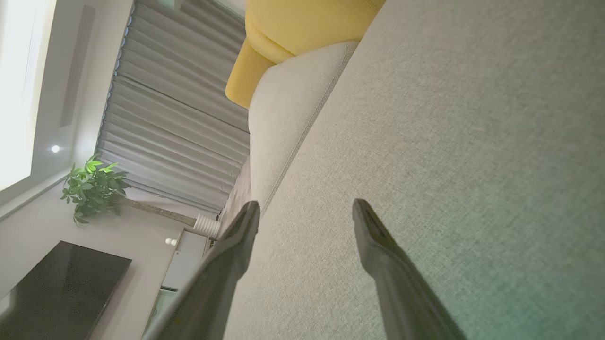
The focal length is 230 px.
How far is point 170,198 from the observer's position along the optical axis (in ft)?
12.751

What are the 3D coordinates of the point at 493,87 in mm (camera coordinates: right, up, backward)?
(116, 62, -138)

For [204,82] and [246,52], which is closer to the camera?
[246,52]

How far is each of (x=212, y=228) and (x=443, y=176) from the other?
11.744ft

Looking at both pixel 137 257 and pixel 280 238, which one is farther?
pixel 137 257

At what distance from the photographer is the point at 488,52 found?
148 mm

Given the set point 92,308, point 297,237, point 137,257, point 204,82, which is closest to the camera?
point 297,237

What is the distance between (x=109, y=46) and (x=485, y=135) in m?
4.148

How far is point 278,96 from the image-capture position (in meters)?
0.898

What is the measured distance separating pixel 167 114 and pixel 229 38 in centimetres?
137.8

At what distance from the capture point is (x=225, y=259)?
2.94 inches

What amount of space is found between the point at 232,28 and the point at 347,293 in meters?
3.772

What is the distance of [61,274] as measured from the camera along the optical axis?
2029 mm

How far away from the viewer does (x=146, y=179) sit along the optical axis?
145.35 inches

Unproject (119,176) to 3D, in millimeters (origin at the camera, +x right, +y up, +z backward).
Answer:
(-2355, 165, -2934)

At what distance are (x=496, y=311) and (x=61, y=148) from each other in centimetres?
452.9

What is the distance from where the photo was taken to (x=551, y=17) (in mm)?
120

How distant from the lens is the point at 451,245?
0.420ft

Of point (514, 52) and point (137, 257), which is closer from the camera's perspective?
point (514, 52)

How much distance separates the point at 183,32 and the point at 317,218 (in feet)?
12.396

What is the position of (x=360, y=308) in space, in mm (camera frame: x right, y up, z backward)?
(40, -84, -163)

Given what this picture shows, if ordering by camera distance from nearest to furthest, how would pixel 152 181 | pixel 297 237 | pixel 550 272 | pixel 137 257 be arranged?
1. pixel 550 272
2. pixel 297 237
3. pixel 137 257
4. pixel 152 181

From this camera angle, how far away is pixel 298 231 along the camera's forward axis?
0.897ft
